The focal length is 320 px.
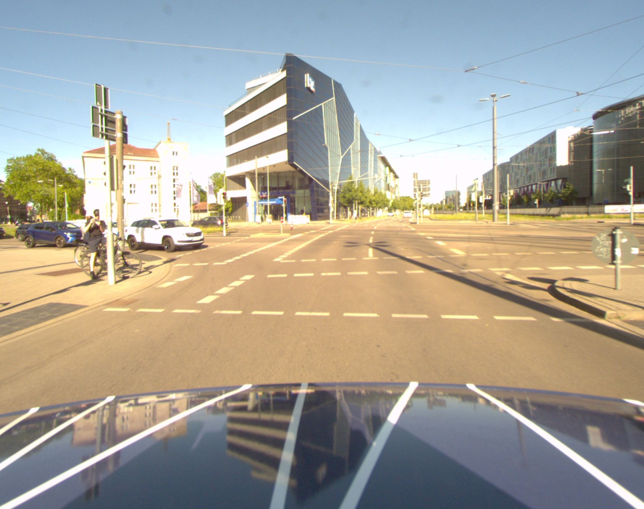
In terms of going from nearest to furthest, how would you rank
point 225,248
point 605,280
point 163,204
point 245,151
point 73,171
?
point 605,280
point 225,248
point 245,151
point 163,204
point 73,171

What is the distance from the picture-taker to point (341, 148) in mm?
62569

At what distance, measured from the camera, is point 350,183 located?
48813mm

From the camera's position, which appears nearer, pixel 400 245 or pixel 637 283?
pixel 637 283

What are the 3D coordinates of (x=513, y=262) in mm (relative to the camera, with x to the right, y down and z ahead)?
(5543, 202, 9796)

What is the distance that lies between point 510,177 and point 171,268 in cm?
2933

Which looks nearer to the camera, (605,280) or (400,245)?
(605,280)

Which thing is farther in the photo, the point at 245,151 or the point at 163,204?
the point at 163,204

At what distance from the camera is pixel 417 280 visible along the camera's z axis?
783 cm

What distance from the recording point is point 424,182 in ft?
129

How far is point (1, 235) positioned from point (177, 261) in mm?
25299

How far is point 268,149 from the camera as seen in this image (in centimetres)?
4485

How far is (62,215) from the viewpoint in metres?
58.5

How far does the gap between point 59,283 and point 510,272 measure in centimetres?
1178

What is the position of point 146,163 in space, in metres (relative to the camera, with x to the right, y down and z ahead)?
(-33.08, -16.99, 57.52)

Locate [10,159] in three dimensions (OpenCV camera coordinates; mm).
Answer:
(-68547, -20785, 65748)

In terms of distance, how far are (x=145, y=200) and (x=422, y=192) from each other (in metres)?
49.1

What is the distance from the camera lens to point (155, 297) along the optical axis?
7.12 metres

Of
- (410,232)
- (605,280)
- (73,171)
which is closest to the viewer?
(605,280)

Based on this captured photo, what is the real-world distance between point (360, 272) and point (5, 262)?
544 inches

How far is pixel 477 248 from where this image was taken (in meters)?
13.2

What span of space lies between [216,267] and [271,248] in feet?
15.7

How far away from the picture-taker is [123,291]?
297 inches
